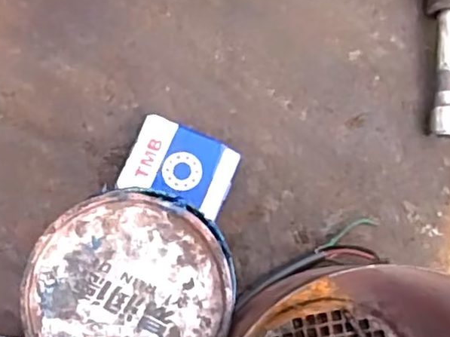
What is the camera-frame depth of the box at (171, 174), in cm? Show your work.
Edges: (130, 149), (230, 189)
True size across the line of sight ≈ 8.5 cm
Apparent size = √((230 - 130)² + (189 - 149)²) = 108 px
Focal length ≈ 590 px
Depth = focal length · true size / apparent size = 590 · 8.5 / 108 = 46.4 cm
